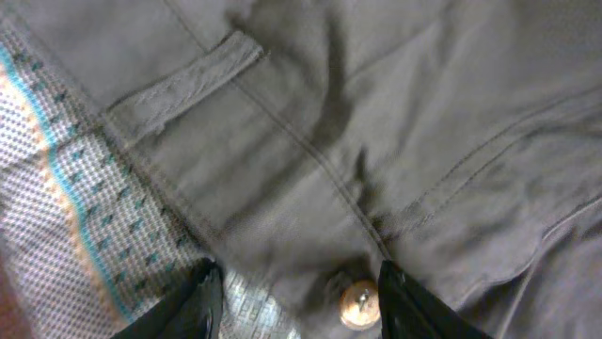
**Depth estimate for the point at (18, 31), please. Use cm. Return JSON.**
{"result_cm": 9.1}

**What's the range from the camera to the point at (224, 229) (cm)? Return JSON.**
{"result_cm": 9.8}

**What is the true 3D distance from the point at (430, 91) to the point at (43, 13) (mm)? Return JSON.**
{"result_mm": 138}

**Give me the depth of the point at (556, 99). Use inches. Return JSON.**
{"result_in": 5.5}

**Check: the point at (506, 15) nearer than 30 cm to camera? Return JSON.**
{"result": true}

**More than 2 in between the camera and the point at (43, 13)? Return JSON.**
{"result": true}

